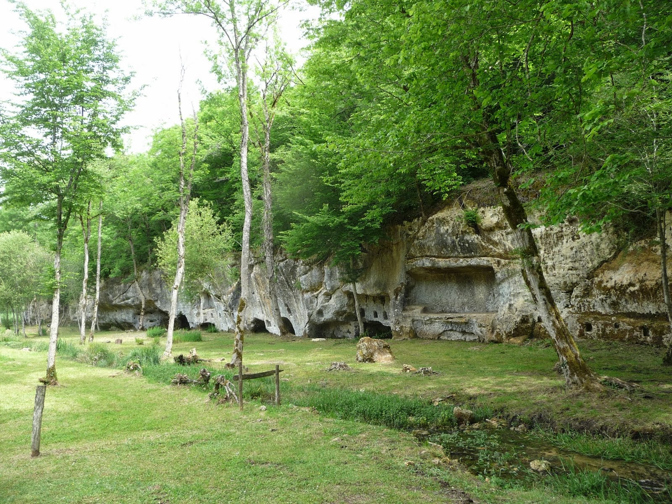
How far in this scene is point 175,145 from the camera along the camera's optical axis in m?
21.1

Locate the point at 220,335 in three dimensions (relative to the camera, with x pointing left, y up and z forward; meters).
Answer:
(8.38, -6.06, 29.66)

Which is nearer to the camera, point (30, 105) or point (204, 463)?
point (204, 463)

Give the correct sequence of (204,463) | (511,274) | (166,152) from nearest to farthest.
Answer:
(204,463), (511,274), (166,152)

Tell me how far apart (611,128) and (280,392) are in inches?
411

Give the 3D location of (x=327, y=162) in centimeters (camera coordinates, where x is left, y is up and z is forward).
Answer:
(43, 466, 2119)

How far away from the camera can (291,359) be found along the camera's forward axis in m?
16.6

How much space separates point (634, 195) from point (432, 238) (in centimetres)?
1007

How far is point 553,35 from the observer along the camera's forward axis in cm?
890

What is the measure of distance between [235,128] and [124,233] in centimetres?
1611

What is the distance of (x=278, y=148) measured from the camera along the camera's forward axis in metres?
29.2

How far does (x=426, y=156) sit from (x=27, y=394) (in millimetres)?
13199

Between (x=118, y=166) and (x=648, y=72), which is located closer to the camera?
(x=648, y=72)

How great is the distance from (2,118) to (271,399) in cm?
1163

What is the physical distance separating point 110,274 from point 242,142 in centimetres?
2982

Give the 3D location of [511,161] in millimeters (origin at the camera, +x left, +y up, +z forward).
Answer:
(-4546, 2358, 10578)

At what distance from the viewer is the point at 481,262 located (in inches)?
707

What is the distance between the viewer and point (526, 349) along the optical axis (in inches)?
591

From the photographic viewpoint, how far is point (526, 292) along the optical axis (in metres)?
16.3

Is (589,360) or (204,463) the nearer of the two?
(204,463)

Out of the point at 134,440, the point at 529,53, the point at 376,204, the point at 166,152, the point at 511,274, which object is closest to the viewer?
the point at 134,440

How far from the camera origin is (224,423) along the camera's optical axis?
852 cm

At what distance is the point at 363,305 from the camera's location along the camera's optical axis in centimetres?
2448
